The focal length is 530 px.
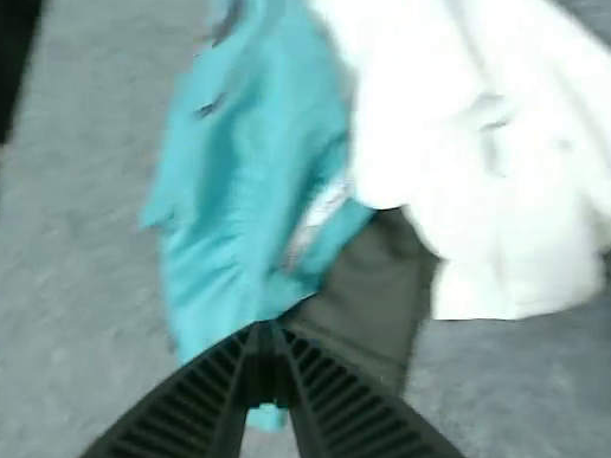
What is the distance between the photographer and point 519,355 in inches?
9.70

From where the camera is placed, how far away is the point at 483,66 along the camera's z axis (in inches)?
9.82

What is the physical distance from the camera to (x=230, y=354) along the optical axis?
115 millimetres

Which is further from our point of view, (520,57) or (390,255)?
(390,255)

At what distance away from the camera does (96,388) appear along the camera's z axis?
354mm

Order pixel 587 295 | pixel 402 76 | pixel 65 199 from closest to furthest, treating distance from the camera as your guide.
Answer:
pixel 587 295
pixel 402 76
pixel 65 199

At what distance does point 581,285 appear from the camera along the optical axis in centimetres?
21.8

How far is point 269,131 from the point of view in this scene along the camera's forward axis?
0.26 metres

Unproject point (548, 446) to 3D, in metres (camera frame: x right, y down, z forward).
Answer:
(0.106, 0.095, 0.232)

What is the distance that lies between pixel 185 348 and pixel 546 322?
0.589 feet

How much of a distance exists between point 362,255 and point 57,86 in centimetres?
31.9

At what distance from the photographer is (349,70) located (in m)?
0.27

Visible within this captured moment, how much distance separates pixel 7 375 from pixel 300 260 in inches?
10.24

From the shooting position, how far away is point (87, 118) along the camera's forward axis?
42.4cm

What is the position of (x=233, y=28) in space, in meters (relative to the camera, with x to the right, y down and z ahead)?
(-0.035, -0.098, 0.265)

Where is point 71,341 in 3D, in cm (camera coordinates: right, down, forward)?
(-16.4, 7.9, 37.4)

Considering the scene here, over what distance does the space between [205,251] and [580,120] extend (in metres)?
0.19

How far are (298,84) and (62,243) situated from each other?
9.67 inches

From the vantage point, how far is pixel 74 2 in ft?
1.54

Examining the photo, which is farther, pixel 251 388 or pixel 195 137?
pixel 195 137

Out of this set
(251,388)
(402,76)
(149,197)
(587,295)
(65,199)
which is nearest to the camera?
(251,388)

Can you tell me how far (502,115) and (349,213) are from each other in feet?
0.28

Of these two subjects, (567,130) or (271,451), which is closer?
(567,130)
